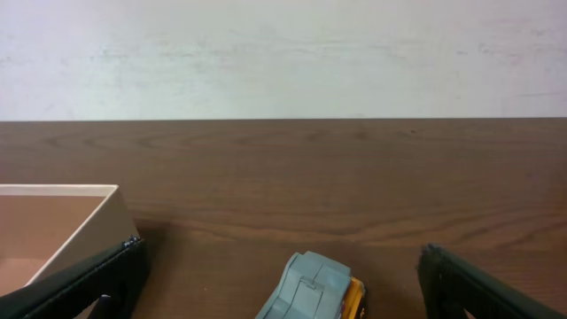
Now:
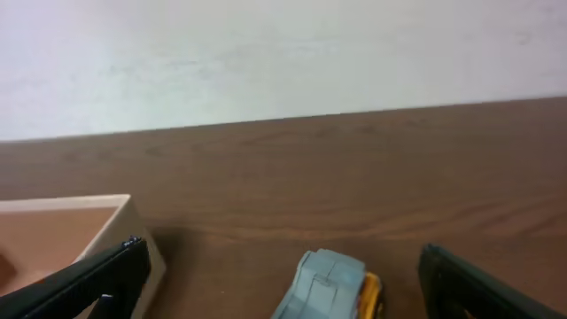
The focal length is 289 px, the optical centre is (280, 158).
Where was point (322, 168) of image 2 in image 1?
[312, 171]
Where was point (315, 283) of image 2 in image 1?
[302, 285]
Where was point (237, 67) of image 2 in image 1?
[234, 64]
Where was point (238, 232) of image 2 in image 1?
[225, 230]
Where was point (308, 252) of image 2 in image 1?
[296, 254]
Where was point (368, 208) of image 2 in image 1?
[356, 214]
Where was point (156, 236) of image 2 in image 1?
[140, 228]
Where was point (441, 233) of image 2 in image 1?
[425, 242]
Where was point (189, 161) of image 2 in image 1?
[178, 155]
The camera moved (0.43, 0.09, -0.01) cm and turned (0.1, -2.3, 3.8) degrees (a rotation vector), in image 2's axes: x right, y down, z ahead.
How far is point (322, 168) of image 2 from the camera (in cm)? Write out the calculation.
Same point in image 1: (312, 171)
Lens distortion: small
Corrected for the turn = (312, 171) rotated by (-0.1, 2.3, -3.8) degrees = (325, 169)
Parallax in x = 325 - 322 = 3 px, too small to triangulate
Depth ~ 43.8 cm
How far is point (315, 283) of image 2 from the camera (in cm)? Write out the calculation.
Same point in image 1: (302, 285)
Lens distortion: small
Corrected for the turn = (302, 285) rotated by (-0.1, 2.3, -3.8) degrees = (322, 284)
Parallax in x = 322 - 315 = 7 px, too small to triangulate
Depth ~ 19.4 cm
